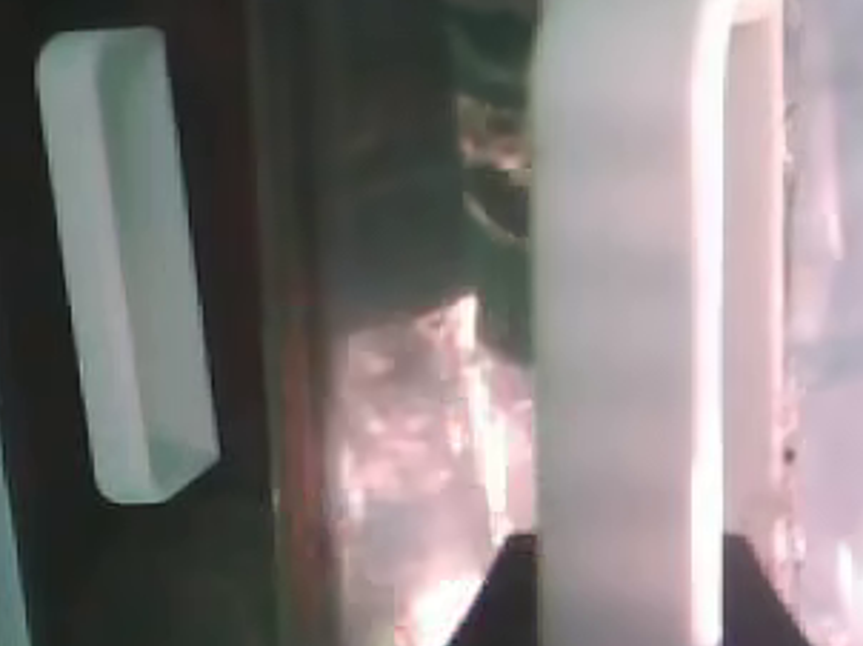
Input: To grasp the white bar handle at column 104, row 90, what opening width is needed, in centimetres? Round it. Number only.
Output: 3
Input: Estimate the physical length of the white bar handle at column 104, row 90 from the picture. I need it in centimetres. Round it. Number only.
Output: 10
